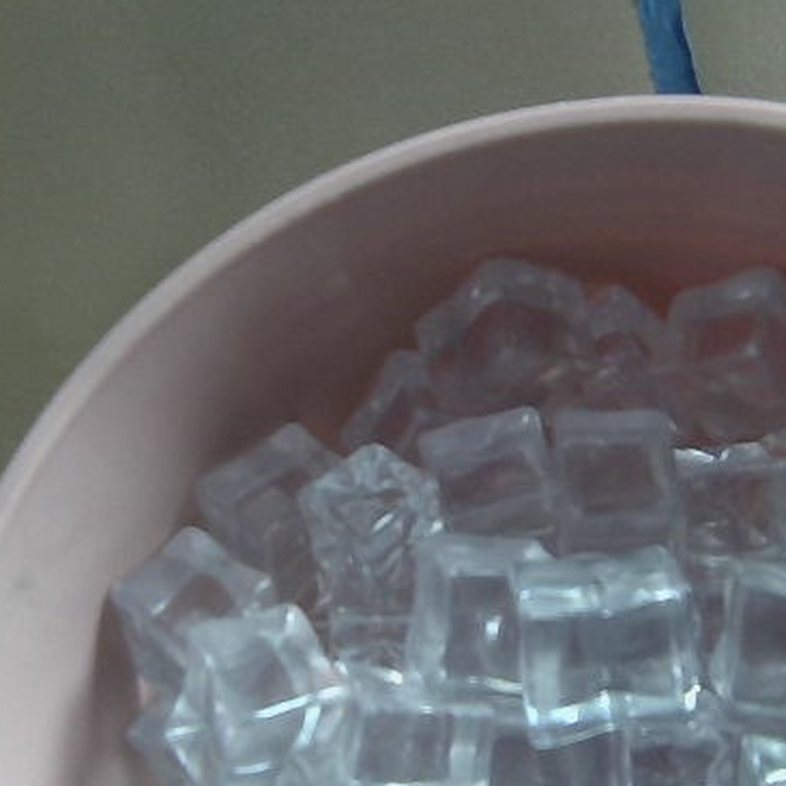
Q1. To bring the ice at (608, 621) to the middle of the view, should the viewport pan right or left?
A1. right

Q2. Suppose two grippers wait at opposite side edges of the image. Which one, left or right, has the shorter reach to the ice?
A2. right

